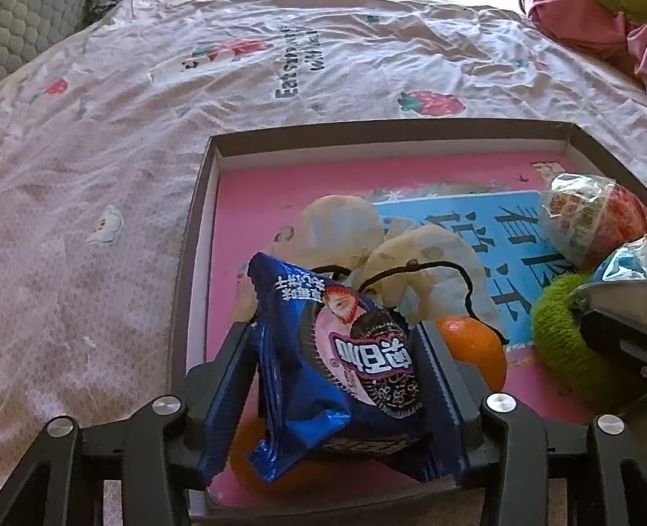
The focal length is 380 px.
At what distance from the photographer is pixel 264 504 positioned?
0.11 meters

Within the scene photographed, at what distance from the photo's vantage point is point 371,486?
0.379 ft

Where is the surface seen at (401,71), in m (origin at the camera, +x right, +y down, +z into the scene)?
(0.089, -0.218, 0.389)

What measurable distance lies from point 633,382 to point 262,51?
48.7 centimetres

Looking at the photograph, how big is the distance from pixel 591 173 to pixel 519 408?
27.0 centimetres

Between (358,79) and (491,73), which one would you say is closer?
(358,79)

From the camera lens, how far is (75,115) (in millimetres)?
307

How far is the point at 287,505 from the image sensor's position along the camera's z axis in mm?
104

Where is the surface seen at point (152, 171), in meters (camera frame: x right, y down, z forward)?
(-0.122, -0.063, 0.246)

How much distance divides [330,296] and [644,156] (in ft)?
1.42

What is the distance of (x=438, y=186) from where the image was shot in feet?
0.80

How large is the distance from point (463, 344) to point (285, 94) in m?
0.30

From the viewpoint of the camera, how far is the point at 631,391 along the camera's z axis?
0.12 metres

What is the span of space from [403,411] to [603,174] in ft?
0.90

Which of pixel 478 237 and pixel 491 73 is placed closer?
pixel 478 237

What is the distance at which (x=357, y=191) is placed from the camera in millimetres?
242

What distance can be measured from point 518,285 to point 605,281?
0.198 ft

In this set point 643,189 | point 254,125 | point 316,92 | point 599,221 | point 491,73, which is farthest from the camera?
point 491,73

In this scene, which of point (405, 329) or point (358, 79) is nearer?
point (405, 329)

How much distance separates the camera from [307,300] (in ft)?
0.35

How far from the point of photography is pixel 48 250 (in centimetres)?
19.1

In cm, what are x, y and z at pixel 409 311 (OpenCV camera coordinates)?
(3.2, 1.9, 14.1)

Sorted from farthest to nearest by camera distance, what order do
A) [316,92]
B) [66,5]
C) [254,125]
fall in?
1. [66,5]
2. [316,92]
3. [254,125]
